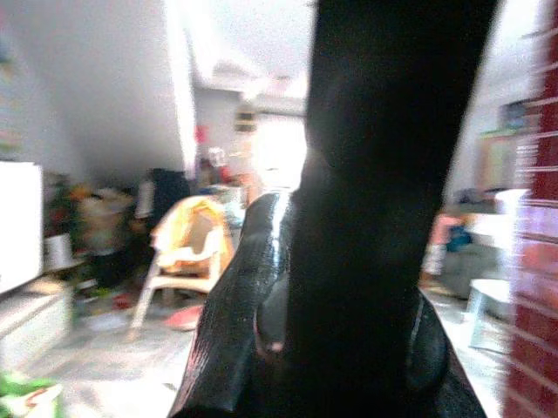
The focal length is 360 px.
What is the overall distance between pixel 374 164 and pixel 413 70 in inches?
0.57

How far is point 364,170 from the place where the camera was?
0.057m

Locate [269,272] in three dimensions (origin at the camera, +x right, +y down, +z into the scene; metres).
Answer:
(-0.002, 0.013, 0.068)

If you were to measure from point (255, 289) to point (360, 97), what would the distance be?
37mm

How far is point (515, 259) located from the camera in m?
0.563

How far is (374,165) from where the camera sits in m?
0.056

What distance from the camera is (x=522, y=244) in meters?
0.552

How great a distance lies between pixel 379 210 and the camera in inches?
2.27

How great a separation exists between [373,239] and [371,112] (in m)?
0.020

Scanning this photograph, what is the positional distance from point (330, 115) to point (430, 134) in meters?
0.015

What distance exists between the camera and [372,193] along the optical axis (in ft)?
0.188

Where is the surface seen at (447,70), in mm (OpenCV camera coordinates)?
(24, -19, 50)

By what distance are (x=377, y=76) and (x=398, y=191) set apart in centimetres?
1.8

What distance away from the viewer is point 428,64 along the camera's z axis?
1.97 inches

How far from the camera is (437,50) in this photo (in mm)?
49

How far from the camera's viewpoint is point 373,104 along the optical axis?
53 mm

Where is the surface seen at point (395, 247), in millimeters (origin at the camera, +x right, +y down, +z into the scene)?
(19, 7, 58)
